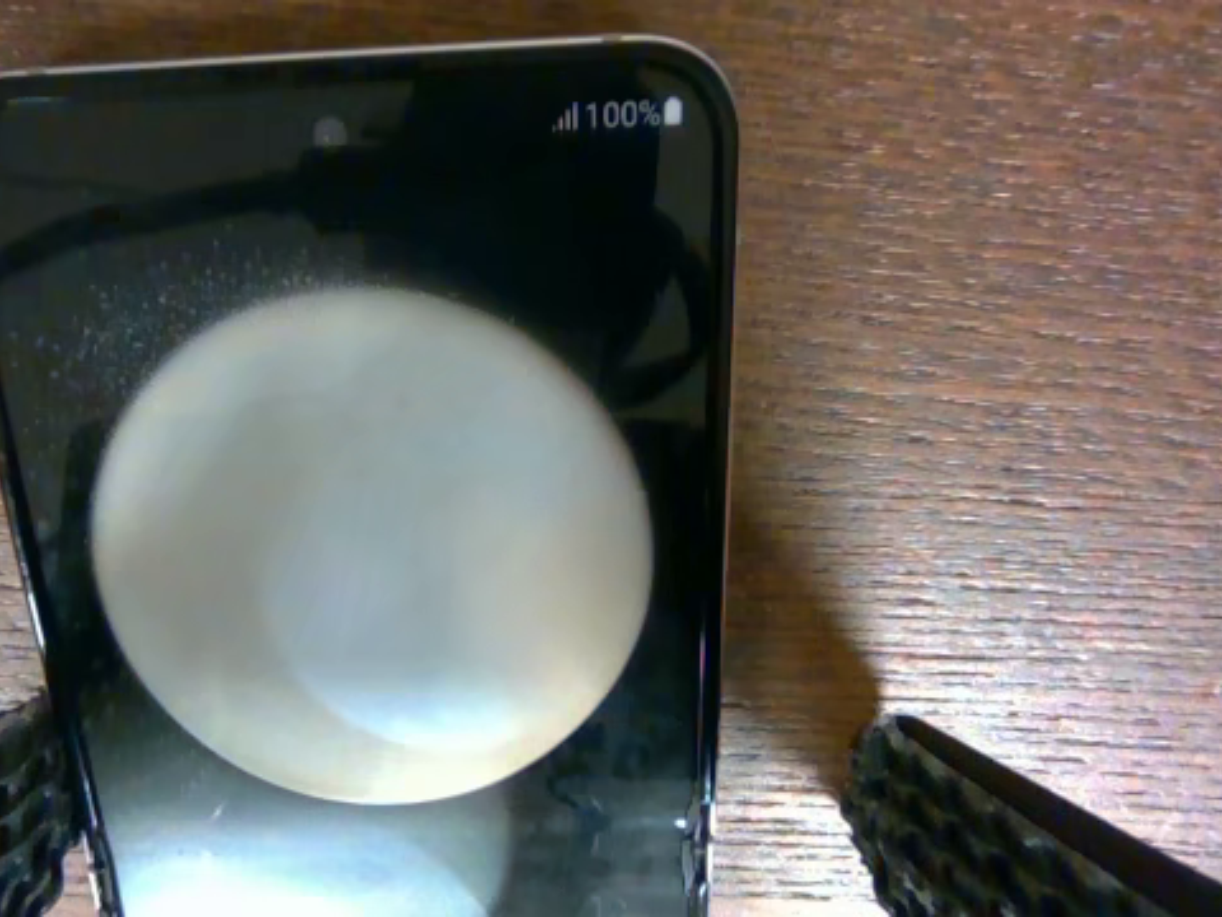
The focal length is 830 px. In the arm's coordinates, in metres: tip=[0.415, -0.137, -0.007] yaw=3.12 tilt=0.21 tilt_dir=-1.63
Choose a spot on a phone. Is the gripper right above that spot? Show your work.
Phone: pixel (495, 177)
Spot straight below the gripper: (480, 752)
Offset right in the image: about 0.002 m
Offset up in the image: about 0.063 m
Image right, in the arm's axes = (cos(yaw), sin(yaw)) = (cos(3.12), sin(3.12)) = (-1.000, 0.022)
Image up, in the arm's axes = (-sin(yaw), cos(yaw)) = (-0.022, -1.000)
Move = offset right * image right + offset up * image up = 0.002 * (-1.000, 0.022) + 0.063 * (-0.022, -1.000) = (-0.003, -0.063) m
Goal = tip + move = (0.415, -0.137) + (-0.003, -0.063) = (0.412, -0.200) m
Distance to move = sqrt((-0.003)^2 + (-0.063)^2) = 0.063 m
Lined up (within 0.02 m)? 0.063 >= 0.02, so no
